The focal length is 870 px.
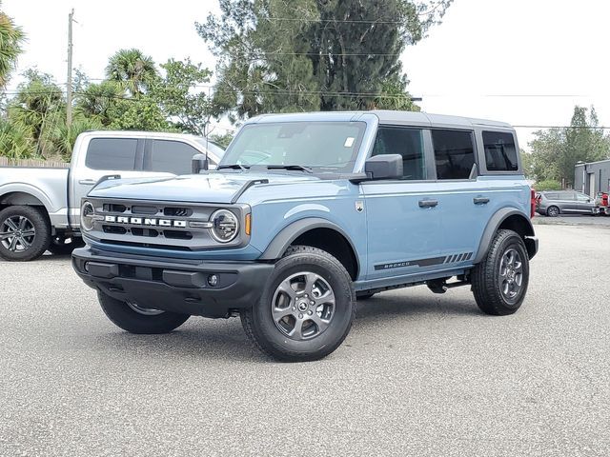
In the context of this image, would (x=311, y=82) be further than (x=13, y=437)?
Yes

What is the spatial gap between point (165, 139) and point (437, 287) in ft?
19.4

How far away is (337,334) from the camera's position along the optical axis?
6484 millimetres

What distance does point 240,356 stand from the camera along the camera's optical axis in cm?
665

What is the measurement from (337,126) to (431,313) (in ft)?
8.11

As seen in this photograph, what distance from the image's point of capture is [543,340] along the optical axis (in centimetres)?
741

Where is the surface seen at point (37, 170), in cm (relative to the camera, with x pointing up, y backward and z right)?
(89, -1333, -411)

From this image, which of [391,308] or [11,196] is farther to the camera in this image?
[11,196]

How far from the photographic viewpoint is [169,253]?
6.22 m

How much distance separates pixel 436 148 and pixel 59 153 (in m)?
22.9

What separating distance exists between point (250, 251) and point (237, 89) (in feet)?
138

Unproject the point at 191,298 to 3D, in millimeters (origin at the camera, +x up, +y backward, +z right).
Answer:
(-492, -6082, -800)

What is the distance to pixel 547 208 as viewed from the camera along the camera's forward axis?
43188 mm

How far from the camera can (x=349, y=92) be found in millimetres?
46594

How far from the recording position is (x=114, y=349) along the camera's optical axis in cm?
684

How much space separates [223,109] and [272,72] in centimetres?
337

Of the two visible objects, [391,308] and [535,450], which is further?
[391,308]

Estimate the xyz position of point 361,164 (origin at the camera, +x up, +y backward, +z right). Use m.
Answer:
(0.53, -7.14, 0.47)

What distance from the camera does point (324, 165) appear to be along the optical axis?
725cm

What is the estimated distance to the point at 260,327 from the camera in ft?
20.1

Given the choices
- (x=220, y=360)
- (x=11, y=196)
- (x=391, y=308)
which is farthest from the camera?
(x=11, y=196)

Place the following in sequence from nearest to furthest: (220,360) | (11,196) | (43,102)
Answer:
(220,360), (11,196), (43,102)

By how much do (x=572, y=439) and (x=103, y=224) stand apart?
148 inches
